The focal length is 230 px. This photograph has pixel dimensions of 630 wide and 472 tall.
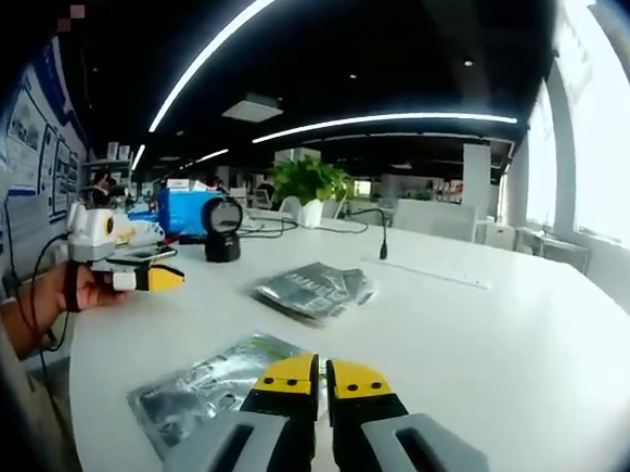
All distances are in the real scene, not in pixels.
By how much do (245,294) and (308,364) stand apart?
0.248m

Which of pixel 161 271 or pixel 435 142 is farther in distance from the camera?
pixel 435 142

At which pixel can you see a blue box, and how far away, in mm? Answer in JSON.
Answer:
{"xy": [183, 209], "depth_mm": 697}

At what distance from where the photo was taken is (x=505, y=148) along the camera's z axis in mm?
3504

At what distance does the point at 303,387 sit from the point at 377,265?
17.16 inches

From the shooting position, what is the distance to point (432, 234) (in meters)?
1.020

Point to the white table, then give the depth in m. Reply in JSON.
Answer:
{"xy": [492, 336], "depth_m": 0.192}

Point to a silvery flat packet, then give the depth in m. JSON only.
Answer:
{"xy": [193, 396], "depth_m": 0.122}

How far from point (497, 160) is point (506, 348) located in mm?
5923

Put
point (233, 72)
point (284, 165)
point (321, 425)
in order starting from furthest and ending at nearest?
point (233, 72)
point (284, 165)
point (321, 425)

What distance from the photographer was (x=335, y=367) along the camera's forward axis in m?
0.089

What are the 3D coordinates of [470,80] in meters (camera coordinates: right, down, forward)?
(2.020, -2.146, 2.029)

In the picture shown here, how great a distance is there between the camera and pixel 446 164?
4672 millimetres

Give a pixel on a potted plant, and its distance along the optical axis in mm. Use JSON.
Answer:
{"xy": [310, 179], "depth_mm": 928}

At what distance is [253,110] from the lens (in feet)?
12.092

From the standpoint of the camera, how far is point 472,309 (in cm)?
26.6

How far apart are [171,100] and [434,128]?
516.1 cm

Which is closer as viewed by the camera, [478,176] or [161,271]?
[161,271]

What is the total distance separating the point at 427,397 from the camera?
131mm

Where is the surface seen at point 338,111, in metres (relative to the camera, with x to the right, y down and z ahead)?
(0.419, -2.401, 3.936)

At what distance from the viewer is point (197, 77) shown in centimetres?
262.3
